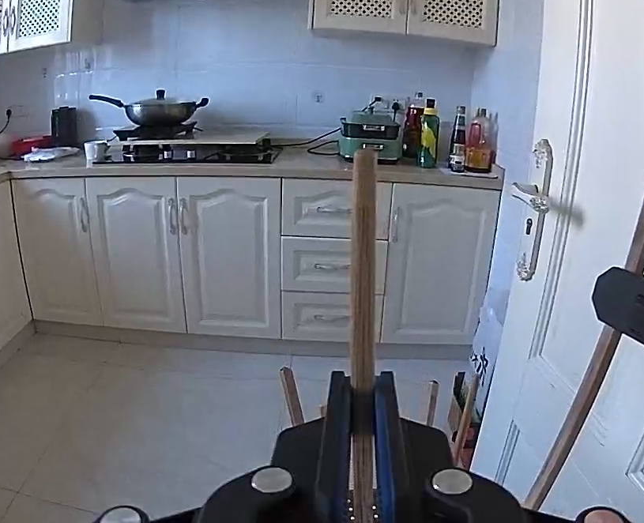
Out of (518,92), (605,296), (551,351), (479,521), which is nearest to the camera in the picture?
(479,521)

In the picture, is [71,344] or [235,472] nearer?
[235,472]

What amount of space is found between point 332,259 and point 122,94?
1.315 meters

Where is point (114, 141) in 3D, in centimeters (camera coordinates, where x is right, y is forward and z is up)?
(-87.9, 188.8, 49.9)

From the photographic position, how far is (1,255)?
1726 millimetres

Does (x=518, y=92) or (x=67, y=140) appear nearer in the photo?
(x=518, y=92)

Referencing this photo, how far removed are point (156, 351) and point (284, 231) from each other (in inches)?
29.87

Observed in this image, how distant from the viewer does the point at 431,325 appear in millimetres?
1937

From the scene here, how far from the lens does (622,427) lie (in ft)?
1.749

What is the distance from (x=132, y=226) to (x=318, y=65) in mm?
1065

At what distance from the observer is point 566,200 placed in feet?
2.268

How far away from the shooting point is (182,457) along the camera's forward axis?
1.403 meters

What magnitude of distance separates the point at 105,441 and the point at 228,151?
45.65 inches

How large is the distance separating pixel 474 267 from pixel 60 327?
1823mm

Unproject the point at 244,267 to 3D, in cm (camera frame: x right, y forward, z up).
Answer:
(-29.7, 186.9, -2.2)

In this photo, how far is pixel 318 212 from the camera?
1781 mm

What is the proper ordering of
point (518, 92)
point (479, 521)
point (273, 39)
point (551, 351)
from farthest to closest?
point (273, 39)
point (518, 92)
point (551, 351)
point (479, 521)

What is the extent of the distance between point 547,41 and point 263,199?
4.033 ft

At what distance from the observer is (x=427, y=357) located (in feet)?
6.443

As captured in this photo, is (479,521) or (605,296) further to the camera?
(605,296)

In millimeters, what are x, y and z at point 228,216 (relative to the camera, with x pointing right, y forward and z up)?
(-347, 1795, 166)

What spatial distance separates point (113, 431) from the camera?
147.1cm

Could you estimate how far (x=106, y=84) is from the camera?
211.4 centimetres
